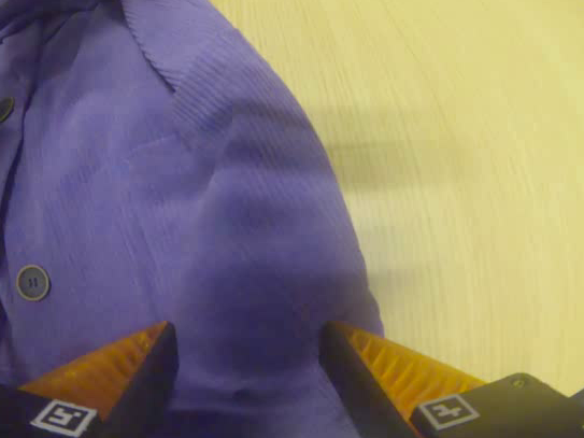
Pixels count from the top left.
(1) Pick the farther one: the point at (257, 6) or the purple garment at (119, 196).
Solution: The point at (257, 6).
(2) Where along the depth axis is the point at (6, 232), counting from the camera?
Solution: About 14.7 cm.
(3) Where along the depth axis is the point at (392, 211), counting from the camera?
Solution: About 15.4 cm.
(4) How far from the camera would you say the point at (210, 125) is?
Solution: About 14.4 cm.
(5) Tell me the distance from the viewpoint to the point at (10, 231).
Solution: About 14.7 cm.
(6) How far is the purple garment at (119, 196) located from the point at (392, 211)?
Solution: About 12.9 cm.
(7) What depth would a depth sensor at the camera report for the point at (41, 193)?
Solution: About 15.2 cm.
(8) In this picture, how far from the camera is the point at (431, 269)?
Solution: About 14.7 cm.
